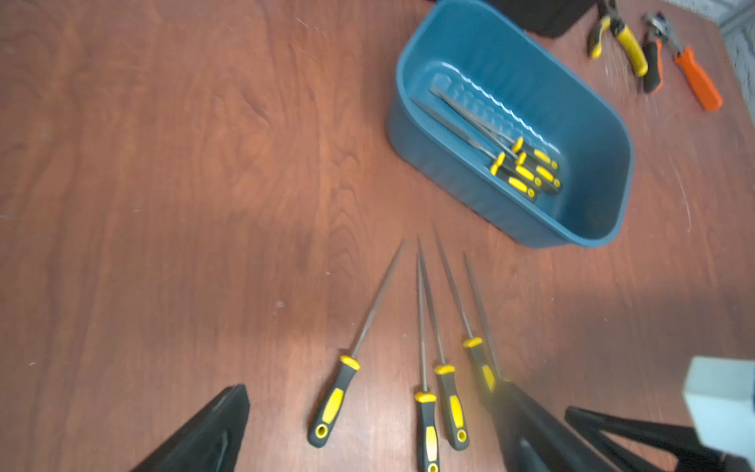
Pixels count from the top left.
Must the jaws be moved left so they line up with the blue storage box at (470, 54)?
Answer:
nope
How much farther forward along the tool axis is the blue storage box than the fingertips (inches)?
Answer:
approx. 11.5 inches
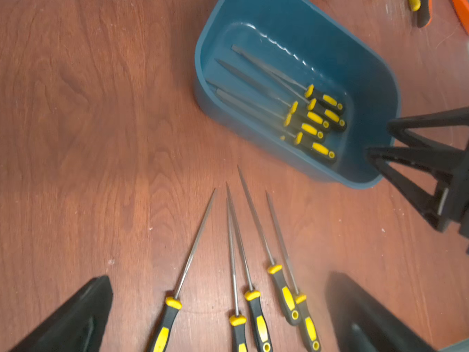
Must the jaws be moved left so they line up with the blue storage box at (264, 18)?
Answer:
nope
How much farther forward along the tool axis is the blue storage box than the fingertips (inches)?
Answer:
approx. 11.0 inches
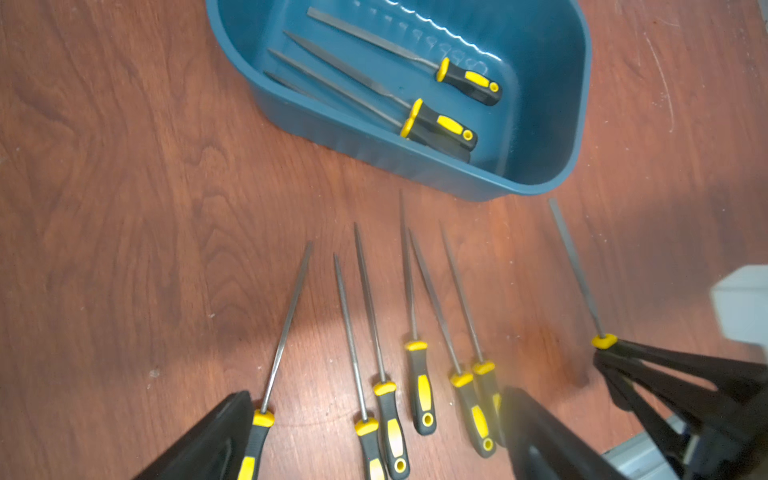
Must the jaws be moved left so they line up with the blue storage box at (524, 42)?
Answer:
nope
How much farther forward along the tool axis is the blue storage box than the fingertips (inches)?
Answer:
approx. 8.8 inches
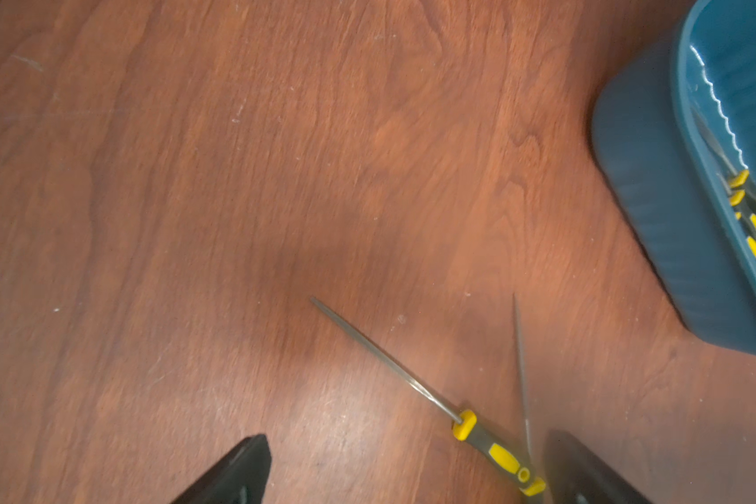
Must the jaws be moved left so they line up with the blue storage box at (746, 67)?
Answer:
nope
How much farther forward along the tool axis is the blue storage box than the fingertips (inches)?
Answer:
approx. 8.4 inches
